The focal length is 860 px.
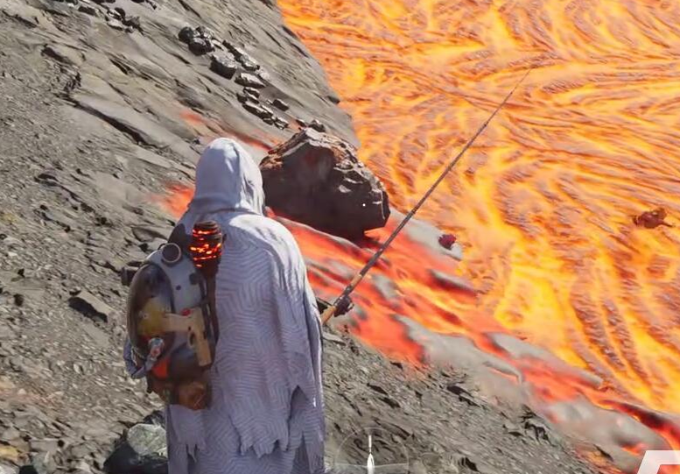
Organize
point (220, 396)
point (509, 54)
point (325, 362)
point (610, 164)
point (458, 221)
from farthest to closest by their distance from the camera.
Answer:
point (509, 54) → point (610, 164) → point (458, 221) → point (325, 362) → point (220, 396)

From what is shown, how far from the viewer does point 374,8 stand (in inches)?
624

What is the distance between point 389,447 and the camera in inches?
202

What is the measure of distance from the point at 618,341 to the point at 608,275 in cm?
123

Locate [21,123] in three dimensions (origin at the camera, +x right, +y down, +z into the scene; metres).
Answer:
(-2.50, -0.89, 6.85)

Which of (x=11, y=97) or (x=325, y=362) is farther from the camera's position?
(x=11, y=97)

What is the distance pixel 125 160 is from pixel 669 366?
512cm

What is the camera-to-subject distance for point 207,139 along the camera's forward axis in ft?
27.8

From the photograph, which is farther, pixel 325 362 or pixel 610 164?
pixel 610 164

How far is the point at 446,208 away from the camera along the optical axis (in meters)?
9.88

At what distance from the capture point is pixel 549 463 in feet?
19.5

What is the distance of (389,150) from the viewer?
36.4 ft

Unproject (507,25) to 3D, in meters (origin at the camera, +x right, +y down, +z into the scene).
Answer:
(3.14, -3.96, 16.02)

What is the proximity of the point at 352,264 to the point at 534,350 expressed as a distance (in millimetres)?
1757

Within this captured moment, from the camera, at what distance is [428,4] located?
1649 centimetres

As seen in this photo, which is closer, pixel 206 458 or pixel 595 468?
pixel 206 458

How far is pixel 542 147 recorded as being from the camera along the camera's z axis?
11.7 meters

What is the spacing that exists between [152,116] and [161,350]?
5.99 m

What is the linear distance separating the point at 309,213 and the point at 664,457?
3.67 metres

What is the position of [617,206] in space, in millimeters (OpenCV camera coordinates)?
(3394, -375, 10400)

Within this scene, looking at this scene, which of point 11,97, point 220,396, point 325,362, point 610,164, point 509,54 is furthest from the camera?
point 509,54

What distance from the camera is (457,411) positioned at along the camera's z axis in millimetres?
6107

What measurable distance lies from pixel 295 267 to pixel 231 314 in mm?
248
